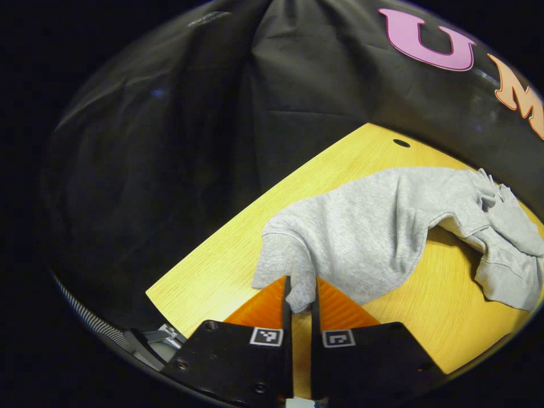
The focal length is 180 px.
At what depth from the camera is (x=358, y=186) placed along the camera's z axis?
221mm

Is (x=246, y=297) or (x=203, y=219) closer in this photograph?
(x=246, y=297)

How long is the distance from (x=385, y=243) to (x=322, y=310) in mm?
107

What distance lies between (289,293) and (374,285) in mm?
75

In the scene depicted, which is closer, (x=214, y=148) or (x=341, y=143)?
(x=341, y=143)

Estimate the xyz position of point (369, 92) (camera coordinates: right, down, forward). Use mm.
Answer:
(293, -424, 422)

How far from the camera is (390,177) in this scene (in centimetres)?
23.1

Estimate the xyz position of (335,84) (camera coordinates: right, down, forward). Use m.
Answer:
(0.180, -0.442, 0.440)

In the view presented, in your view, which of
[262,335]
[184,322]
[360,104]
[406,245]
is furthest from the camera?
[360,104]

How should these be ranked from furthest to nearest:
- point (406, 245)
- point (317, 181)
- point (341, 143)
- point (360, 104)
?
point (360, 104)
point (341, 143)
point (317, 181)
point (406, 245)

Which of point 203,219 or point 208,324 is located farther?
point 203,219

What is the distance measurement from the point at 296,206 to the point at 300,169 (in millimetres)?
108

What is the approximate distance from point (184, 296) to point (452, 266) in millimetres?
281

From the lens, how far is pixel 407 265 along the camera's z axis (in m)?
0.12

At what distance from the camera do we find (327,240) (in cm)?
15.7

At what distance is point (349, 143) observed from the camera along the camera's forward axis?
1.193ft

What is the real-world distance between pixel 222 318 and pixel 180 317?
0.135 feet

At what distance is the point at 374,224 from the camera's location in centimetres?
16.9

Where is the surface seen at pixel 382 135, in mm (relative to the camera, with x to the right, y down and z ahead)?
(314, -237, 427)

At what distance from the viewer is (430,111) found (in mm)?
323

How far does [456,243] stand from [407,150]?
328 millimetres

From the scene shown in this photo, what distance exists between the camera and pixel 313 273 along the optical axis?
125mm

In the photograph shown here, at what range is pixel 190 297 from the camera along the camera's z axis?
0.417ft
